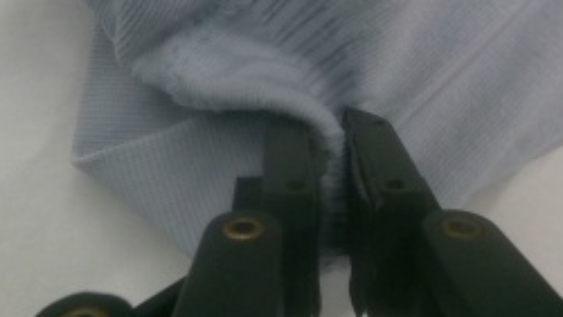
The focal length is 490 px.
How far is the surface at (41,169) from where the picture was taken in mm?
I'd estimate 127 millimeters.
How far from the camera would you say the surface at (55,277) is in mm?
Somewhere near 122 millimeters.
Does the camera see the surface at (154,277) from a shorter distance than the surface at (284,104)? Yes or no?
no
Please tell me the depth of the surface at (174,174) as seen from the camera. [mm]
Its depth is about 111 millimeters.
Distance of the surface at (471,158) from camera < 59 millimeters? Yes or no?
no
How far is the surface at (471,158) away from the surface at (55,277) in mm?
Around 110 millimeters.
